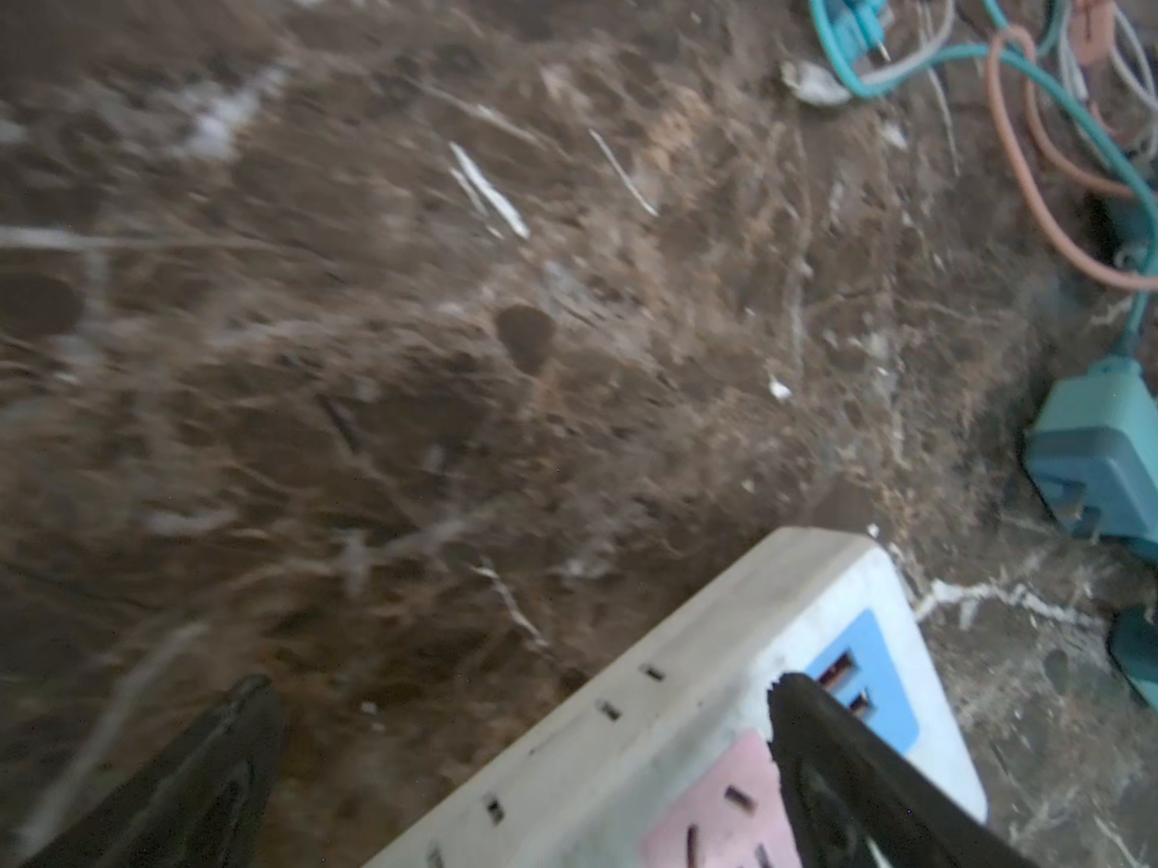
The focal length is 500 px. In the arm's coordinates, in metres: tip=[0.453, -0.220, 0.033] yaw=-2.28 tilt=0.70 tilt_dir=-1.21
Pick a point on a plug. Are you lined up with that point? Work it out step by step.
Plug: at (1101, 448)
Spot straight below the gripper: (482, 675)
Offset right in the image ≈ 0.220 m
Offset up in the image ≈ 0.052 m
Image right, in the arm's axes = (cos(yaw), sin(yaw)) = (cos(-2.28), sin(-2.28)) = (-0.651, -0.759)
Image up, in the arm's axes = (-sin(yaw), cos(yaw)) = (0.759, -0.651)
Move = offset right × image right + offset up × image up = 0.220 × (-0.651, -0.759) + 0.052 × (0.759, -0.651) = (-0.104, -0.201) m
New position = tip + move = (0.453, -0.220) + (-0.104, -0.201) = (0.349, -0.421) m
Distance to move = √((-0.104)² + (-0.201)²) = 0.226 m
Lined up (within 0.02 m)? 0.226 ≥ 0.02, so no
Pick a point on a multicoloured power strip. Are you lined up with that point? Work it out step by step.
Multicoloured power strip: at (640, 779)
Spot straight below the gripper: (482, 675)
Offset right in the image ≈ 0.020 m
Offset up in the image ≈ -0.011 m
Image right, in the arm's axes = (cos(yaw), sin(yaw)) = (cos(-2.28), sin(-2.28)) = (-0.651, -0.759)
Image up, in the arm's axes = (-sin(yaw), cos(yaw)) = (0.759, -0.651)
Move = offset right × image right + offset up × image up = 0.020 × (-0.651, -0.759) + (-0.011) × (0.759, -0.651) = (-0.021, -0.008) m
New position = tip + move = (0.453, -0.220) + (-0.021, -0.008) = (0.432, -0.228) m
Distance to move = √((-0.021)² + (-0.008)²) = 0.022 m
Lined up (within 0.02 m)? 0.022 ≥ 0.02, so no
